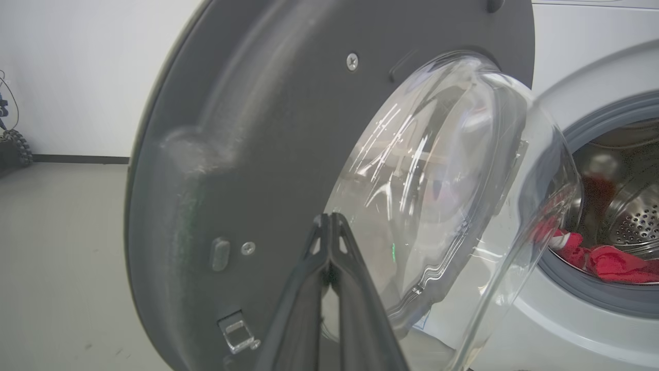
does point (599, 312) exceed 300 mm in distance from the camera Yes.
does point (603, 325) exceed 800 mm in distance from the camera No.
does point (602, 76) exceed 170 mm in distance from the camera Yes.
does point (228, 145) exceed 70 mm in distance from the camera Yes.
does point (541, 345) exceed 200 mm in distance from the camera Yes.
